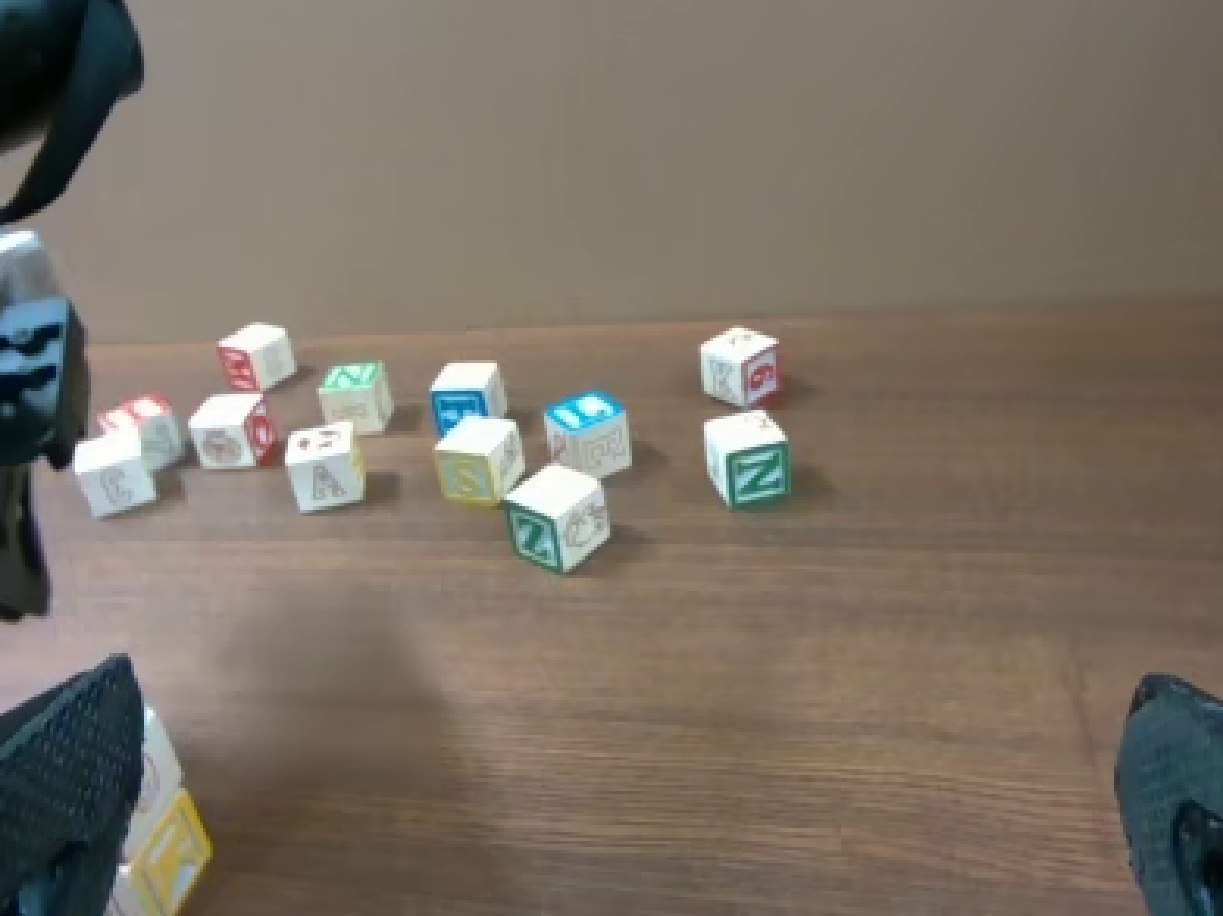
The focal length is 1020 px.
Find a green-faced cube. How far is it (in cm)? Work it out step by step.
Position in the image: (555, 508)
Opposite edges: (520, 554), (595, 478)
Span in the image = √((595 − 520)² + (554 − 478)²) = 107 px
Actual span ≈ 4.5 cm
Depth = focal length × actual span / span in the image = 1020 × 4.5 / 107 = 42.9 cm
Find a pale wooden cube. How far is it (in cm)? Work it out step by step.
Position in the image: (742, 354)
Opposite edges: (702, 368), (780, 368)
Span in the image = 780 − 702 = 78 px
Actual span ≈ 4.1 cm
Depth = focal length × actual span / span in the image = 1020 × 4.1 / 78 = 53.6 cm
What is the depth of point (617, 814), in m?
0.31
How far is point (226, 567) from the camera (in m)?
0.45
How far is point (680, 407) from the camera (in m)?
0.54
